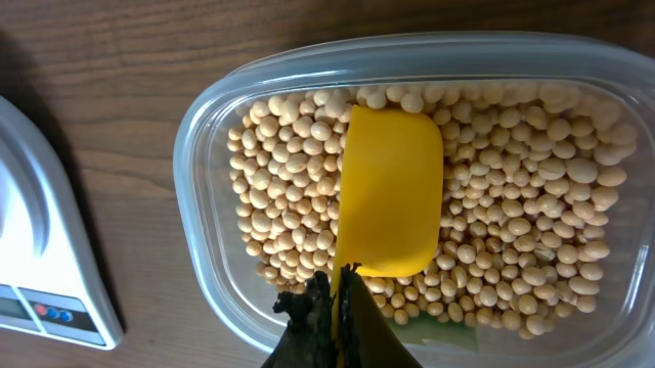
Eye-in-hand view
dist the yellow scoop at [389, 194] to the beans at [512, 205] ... 46 mm
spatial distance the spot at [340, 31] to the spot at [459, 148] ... 86 mm
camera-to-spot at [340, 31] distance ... 160 mm
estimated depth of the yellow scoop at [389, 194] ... 106 mm
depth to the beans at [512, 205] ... 115 mm
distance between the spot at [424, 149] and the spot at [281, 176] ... 55 mm
